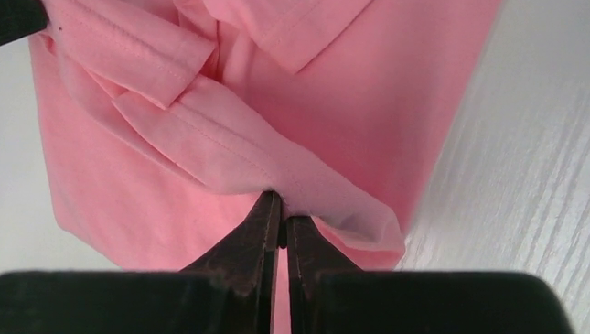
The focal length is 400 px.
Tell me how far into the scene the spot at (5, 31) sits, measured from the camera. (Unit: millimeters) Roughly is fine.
The camera is 164 millimetres from the spot at (5, 31).
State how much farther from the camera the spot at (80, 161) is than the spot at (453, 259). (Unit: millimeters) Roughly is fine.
My estimate is 60 millimetres.
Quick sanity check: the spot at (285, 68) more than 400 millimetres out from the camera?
no
